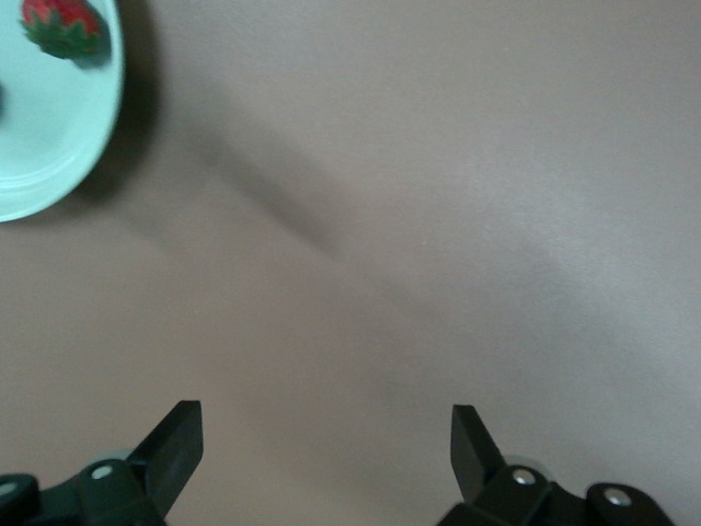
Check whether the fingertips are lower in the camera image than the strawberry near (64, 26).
yes
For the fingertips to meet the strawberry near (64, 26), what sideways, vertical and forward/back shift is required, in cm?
13.0 centimeters to the left, 17.5 centimeters up, 5.5 centimeters forward
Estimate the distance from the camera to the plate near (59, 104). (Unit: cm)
23.8 centimeters
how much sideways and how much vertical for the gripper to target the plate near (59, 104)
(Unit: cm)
15.6 centimeters to the left, 14.7 centimeters up
